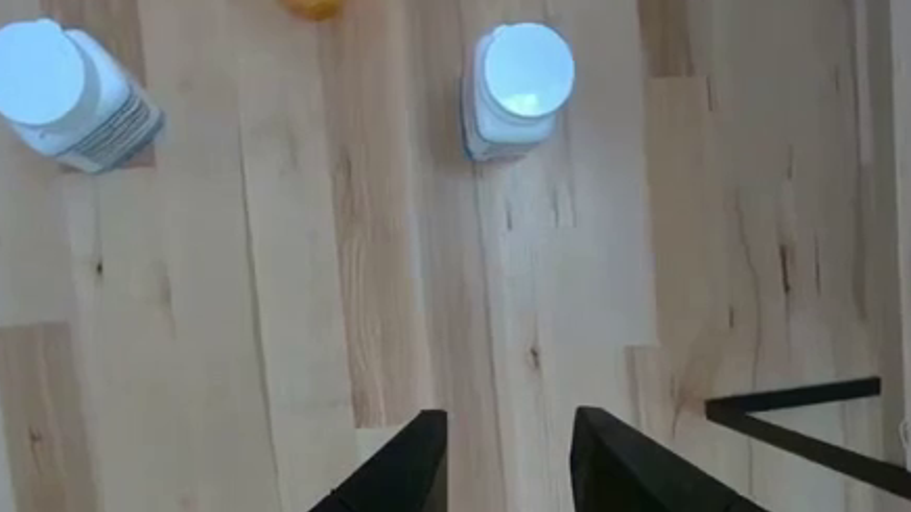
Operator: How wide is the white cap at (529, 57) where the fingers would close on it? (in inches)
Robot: roughly 1.5 inches
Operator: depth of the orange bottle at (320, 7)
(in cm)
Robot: roughly 33.7 centimetres
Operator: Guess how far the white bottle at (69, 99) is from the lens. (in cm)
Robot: roughly 26.1 centimetres
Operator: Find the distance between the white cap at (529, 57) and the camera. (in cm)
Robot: roughly 28.2 centimetres
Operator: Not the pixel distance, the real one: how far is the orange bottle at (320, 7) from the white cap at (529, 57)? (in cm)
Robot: roughly 12.1 centimetres
